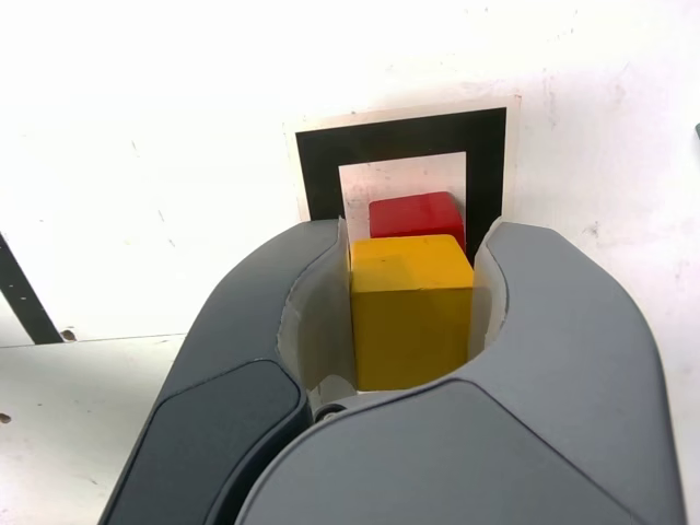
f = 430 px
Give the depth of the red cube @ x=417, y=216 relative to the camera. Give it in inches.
about 7.5 in
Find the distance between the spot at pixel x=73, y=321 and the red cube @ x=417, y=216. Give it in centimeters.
about 21.6 cm
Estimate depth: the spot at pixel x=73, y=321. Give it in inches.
about 10.1 in
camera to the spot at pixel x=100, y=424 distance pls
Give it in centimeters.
about 30.2 cm
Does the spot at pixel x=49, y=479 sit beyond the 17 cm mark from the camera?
yep
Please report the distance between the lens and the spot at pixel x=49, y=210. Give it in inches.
about 8.8 in
